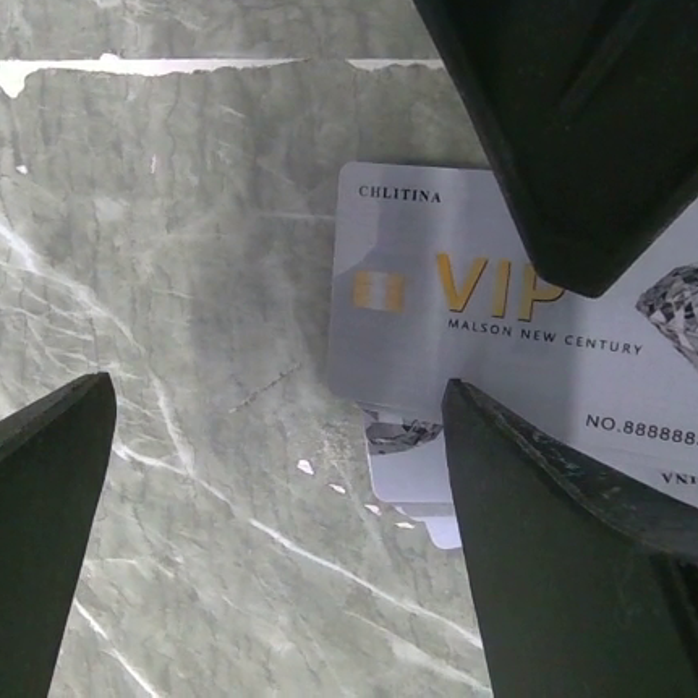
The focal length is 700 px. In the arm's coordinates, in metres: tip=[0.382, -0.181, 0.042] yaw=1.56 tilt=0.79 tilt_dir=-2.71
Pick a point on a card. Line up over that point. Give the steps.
Card: pixel (447, 313)
Where the gripper would land: (329, 363)
Error right in the picture ~ 0.032 m
Error up in the picture ~ 0.017 m
Picture right, in the arm's axes = (cos(yaw), sin(yaw)) = (cos(1.56), sin(1.56)) = (0.011, 1.000)
Picture up, in the arm's axes = (-sin(yaw), cos(yaw)) = (-1.000, 0.011)
Move = error right * picture right + error up * picture up = 0.032 * (0.011, 1.000) + 0.017 * (-1.000, 0.011) = (-0.017, 0.032) m
Target = tip + move = (0.382, -0.181) + (-0.017, 0.032) = (0.365, -0.149) m
Length of the move = sqrt((-0.017)**2 + 0.032**2) = 0.036 m
Lined up already (within 0.02 m)? 0.036 >= 0.02, so no
